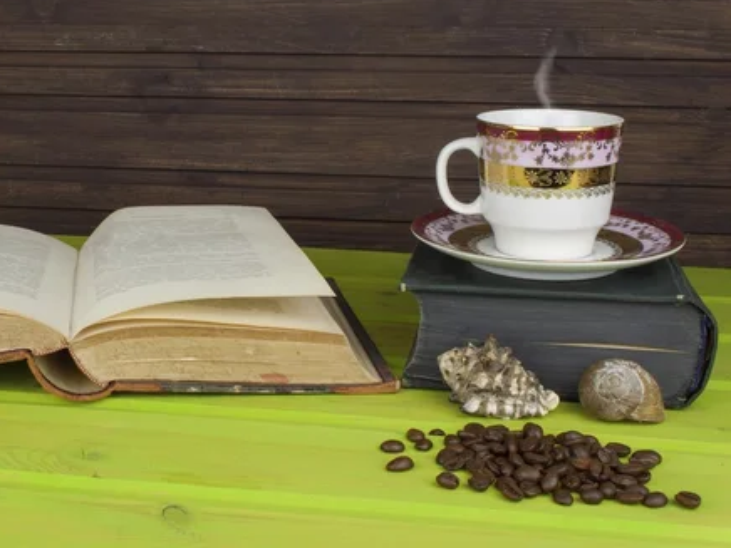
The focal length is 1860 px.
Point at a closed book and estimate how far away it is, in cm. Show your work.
Pixel: (565, 324)
Opposite edges: (401, 287), (716, 337)
Span in pixels = sqrt((716 - 401)^2 + (337 - 287)^2) = 319 px
True span: about 16.4 cm
Depth = focal length * true span / span in pixels = 1860 * 16.4 / 319 = 95.6 cm
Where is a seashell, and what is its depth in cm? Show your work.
Pixel: (493, 382)
Opposite edges: (438, 359), (554, 408)
Span in pixels = sqrt((554 - 438)^2 + (408 - 359)^2) = 126 px
True span: about 6.3 cm
Depth = focal length * true span / span in pixels = 1860 * 6.3 / 126 = 93.0 cm
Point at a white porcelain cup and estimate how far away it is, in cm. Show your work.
Pixel: (540, 178)
Opposite edges: (438, 183), (614, 175)
Span in pixels = sqrt((614 - 438)^2 + (183 - 175)^2) = 176 px
True span: about 9.1 cm
Depth = focal length * true span / span in pixels = 1860 * 9.1 / 176 = 96.2 cm
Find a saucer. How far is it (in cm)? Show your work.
Pixel: (596, 265)
Opposite edges: (414, 235), (679, 248)
Span in pixels = sqrt((679 - 414)^2 + (248 - 235)^2) = 265 px
True span: about 14.3 cm
Depth = focal length * true span / span in pixels = 1860 * 14.3 / 265 = 100.4 cm
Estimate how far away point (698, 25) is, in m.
1.320
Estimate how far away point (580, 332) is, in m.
0.954
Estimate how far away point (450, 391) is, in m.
0.973
